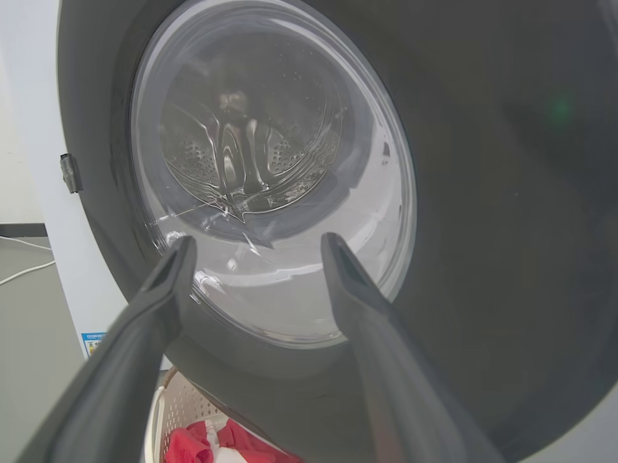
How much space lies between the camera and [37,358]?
59.1cm

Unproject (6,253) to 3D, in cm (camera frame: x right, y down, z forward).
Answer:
(-92.5, 6.8, 85.2)

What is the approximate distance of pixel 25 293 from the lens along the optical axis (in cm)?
73.2

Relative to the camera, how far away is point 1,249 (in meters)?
0.858

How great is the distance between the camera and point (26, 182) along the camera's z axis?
0.844 metres

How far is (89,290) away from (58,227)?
11.8cm

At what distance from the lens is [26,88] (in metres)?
0.312

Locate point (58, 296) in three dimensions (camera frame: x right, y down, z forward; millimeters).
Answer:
(-645, 169, 742)

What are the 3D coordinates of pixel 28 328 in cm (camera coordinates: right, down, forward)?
(-64.1, 22.6, 64.7)

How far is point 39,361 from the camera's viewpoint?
1.935ft

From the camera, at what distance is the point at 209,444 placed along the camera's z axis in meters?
0.435

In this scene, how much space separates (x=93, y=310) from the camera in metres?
0.482

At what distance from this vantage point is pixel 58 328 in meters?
0.664
